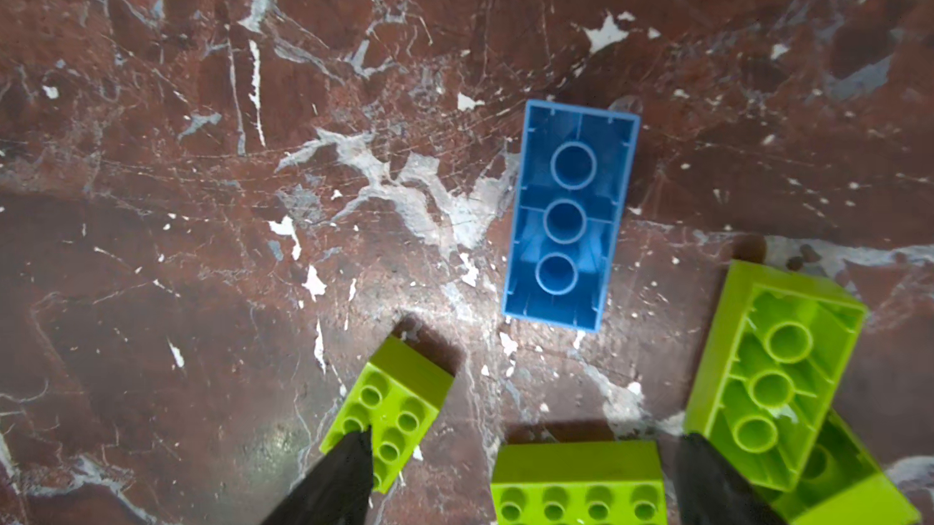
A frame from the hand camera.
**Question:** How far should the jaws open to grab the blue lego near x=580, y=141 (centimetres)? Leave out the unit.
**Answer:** 3.2

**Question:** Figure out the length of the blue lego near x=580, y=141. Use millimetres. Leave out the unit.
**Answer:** 64

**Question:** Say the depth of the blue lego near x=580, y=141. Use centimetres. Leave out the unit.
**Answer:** 12.2

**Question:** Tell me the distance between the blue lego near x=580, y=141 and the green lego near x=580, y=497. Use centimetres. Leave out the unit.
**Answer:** 12.1

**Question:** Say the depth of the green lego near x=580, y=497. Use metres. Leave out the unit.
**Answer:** 0.154

